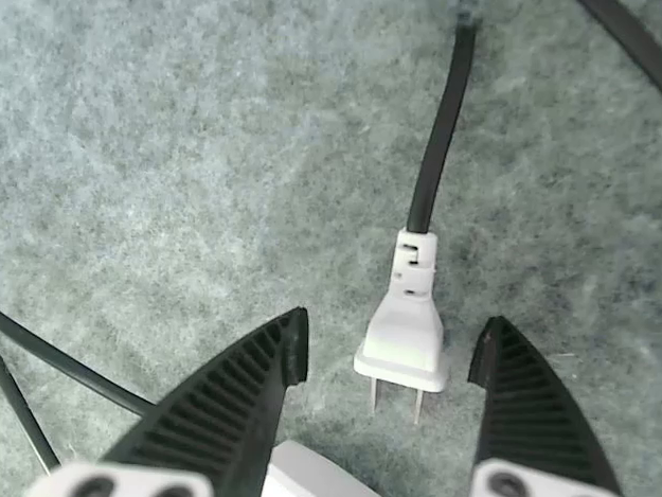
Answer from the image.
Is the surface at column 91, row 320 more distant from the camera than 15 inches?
no
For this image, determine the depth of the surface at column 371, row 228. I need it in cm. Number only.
13.6
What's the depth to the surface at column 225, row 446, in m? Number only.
0.086
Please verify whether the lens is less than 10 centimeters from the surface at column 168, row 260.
no
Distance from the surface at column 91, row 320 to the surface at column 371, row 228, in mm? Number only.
111
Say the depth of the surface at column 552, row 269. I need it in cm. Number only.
12.1
